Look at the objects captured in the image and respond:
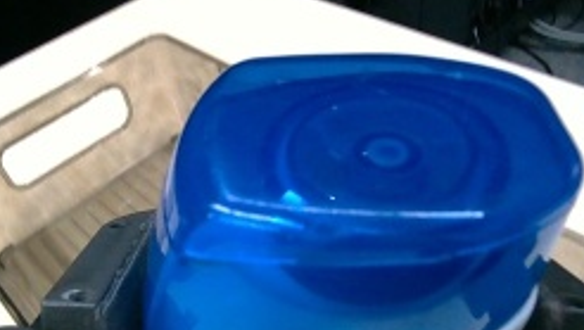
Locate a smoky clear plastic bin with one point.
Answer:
[51,143]

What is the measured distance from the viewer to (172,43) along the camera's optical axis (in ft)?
1.02

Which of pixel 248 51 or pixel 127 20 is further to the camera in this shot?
pixel 127 20

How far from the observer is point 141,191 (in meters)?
0.32

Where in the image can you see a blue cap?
(366,183)

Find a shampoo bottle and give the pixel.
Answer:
(354, 281)

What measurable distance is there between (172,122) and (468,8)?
1126 millimetres

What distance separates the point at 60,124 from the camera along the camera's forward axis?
0.39 m

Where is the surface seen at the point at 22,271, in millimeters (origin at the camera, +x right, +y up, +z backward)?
(-155, -61, -282)

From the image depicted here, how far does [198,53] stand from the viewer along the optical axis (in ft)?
0.99

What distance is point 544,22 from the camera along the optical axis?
1654 mm

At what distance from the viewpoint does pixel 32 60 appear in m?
0.47

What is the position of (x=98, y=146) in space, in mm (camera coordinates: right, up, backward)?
(-121, 12, -315)

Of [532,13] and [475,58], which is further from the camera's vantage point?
[532,13]

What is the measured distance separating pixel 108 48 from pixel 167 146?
0.17m

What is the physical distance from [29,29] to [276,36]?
0.71 m

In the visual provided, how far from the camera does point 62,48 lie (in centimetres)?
47.4

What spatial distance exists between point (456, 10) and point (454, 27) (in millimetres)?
43

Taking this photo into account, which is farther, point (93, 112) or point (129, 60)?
point (93, 112)

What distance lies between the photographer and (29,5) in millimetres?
938
